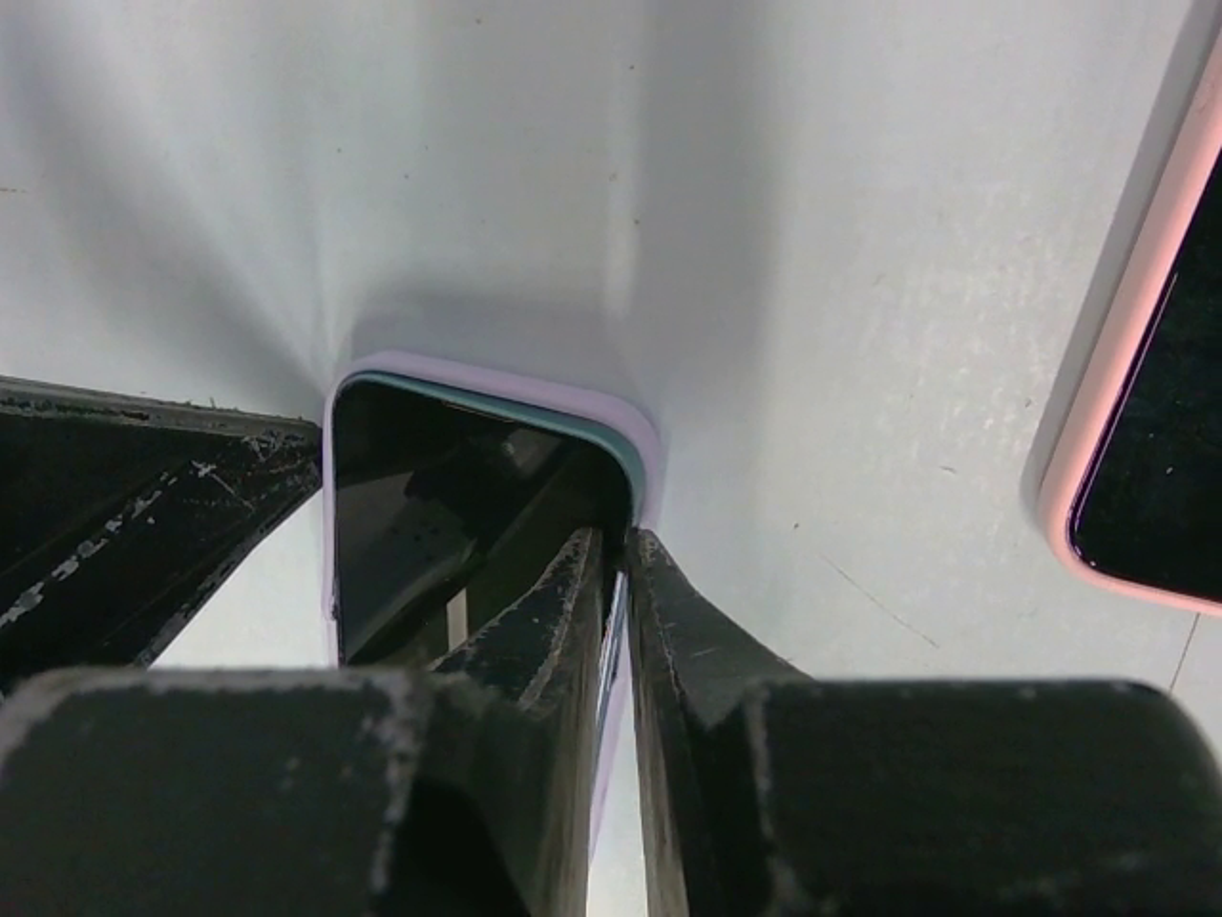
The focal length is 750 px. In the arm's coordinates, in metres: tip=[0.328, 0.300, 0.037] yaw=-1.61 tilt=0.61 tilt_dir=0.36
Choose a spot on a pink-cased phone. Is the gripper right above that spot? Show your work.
Pink-cased phone: pixel (1093, 421)
Going straight down, the gripper lands at: (628, 516)
Error right in the image ≈ 0.085 m
Error up in the image ≈ 0.026 m
Image right, in the arm's axes = (cos(yaw), sin(yaw)) = (cos(-1.61), sin(-1.61)) = (-0.039, -0.999)
Image up, in the arm's axes = (-sin(yaw), cos(yaw)) = (0.999, -0.039)
Move = error right × image right + error up × image up = 0.085 × (-0.039, -0.999) + 0.026 × (0.999, -0.039) = (0.023, -0.086) m
Goal = tip + move = (0.328, 0.300) + (0.023, -0.086) = (0.351, 0.214) m
Length of the move = √(0.023² + (-0.086)²) = 0.089 m
Lined up (within 0.02 m)? 0.089 ≥ 0.02, so no
